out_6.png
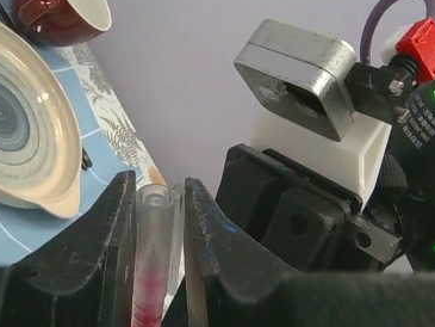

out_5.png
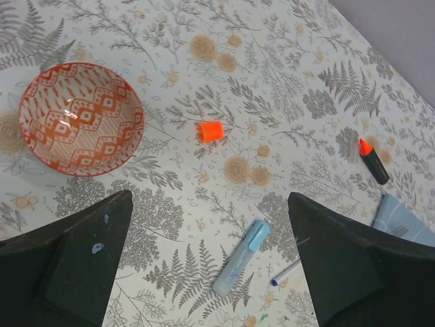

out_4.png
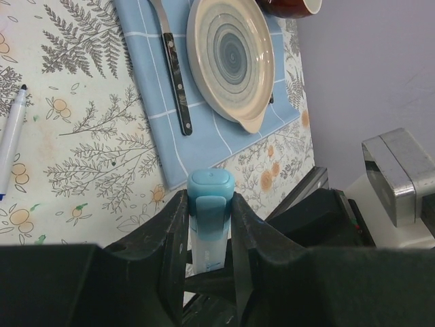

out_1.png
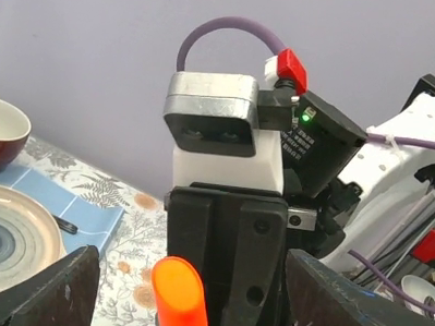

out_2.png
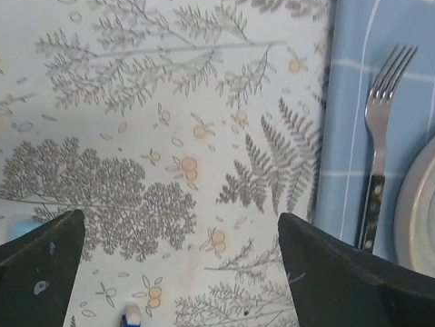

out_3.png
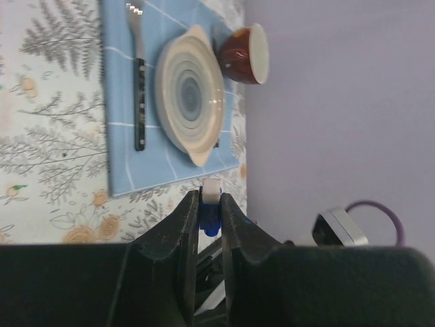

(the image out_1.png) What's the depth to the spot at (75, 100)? approx. 757 millimeters
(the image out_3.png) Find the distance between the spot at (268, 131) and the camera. approx. 707 millimeters
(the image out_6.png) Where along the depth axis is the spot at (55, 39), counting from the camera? approx. 482 millimeters
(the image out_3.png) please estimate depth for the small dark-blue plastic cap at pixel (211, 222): approx. 145 millimeters
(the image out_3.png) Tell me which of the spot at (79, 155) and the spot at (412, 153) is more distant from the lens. the spot at (412, 153)
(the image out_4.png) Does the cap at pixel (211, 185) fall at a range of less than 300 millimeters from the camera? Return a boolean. true
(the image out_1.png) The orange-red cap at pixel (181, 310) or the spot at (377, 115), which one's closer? the orange-red cap at pixel (181, 310)
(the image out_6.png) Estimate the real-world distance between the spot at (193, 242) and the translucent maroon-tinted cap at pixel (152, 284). approx. 62 millimeters
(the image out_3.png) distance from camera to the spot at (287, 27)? approx. 658 millimeters
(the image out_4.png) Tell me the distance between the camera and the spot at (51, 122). approx. 218 millimeters
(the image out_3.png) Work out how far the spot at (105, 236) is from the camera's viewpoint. approx. 308 millimeters
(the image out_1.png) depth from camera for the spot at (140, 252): approx. 638 millimeters
